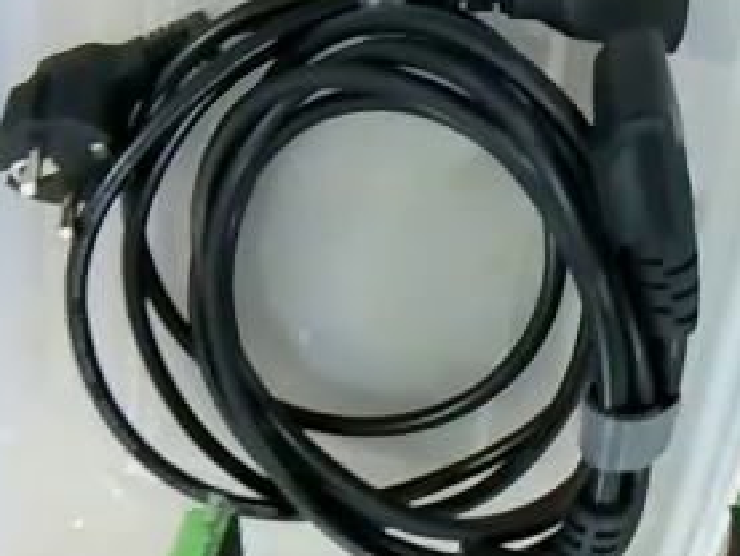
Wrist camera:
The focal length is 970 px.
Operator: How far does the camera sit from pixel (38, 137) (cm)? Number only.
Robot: 24.6
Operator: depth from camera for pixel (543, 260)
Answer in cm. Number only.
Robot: 28.0
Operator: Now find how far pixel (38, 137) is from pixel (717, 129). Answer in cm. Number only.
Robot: 18.9
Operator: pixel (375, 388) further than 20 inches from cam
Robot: Nope
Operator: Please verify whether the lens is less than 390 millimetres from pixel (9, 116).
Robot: Yep
